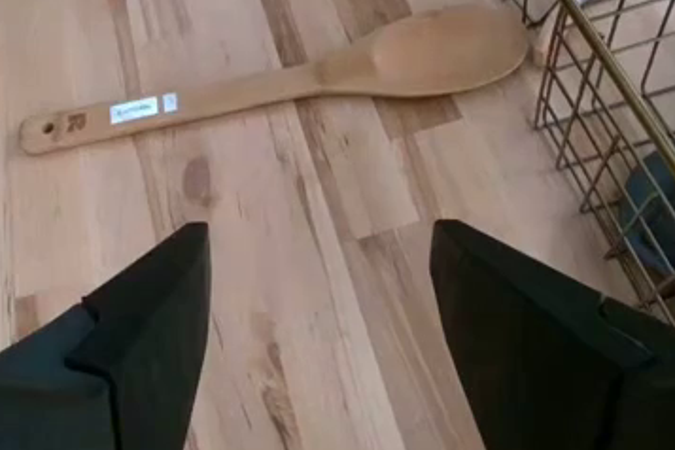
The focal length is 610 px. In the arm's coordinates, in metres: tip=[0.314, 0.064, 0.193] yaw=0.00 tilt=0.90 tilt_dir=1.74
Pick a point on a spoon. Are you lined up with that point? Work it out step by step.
Spoon: pixel (280, 82)
Where the gripper would land if it went straight down: (383, 393)
Error right in the picture: about -0.045 m
Error up in the picture: about 0.173 m
Picture right, in the arm's axes = (cos(yaw), sin(yaw)) = (cos(0.00), sin(0.00)) = (1.000, 0.000)
Picture up, in the arm's axes = (-sin(yaw), cos(yaw)) = (0.000, 1.000)
Move = error right * picture right + error up * picture up = -0.045 * (1.000, 0.000) + 0.173 * (0.000, 1.000) = (-0.045, 0.173) m
New position = tip + move = (0.314, 0.064) + (-0.045, 0.173) = (0.269, 0.237) m
Distance to move = sqrt((-0.045)^2 + 0.173^2) = 0.179 m
Lined up (within 0.02 m)? 0.179 >= 0.02, so no
